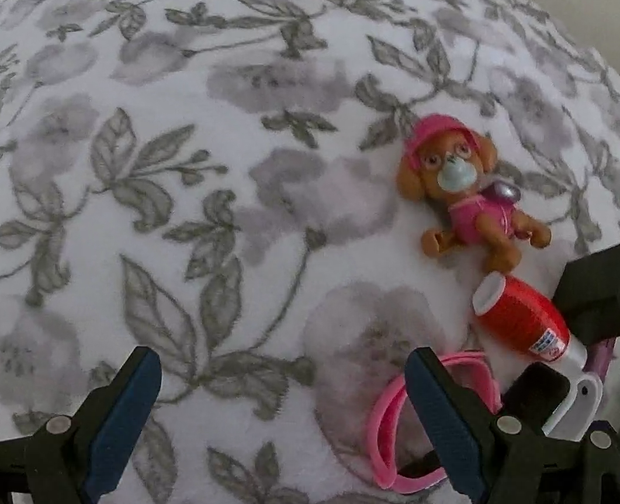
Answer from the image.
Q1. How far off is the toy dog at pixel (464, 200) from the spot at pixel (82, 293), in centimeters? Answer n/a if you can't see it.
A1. roughly 17.3 cm

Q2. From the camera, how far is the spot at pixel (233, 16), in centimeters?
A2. roughly 19.5 cm

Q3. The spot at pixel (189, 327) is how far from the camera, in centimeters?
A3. roughly 13.9 cm

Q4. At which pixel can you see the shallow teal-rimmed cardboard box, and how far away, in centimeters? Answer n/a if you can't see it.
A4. n/a

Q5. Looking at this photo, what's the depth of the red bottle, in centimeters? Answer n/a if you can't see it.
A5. roughly 13.1 cm

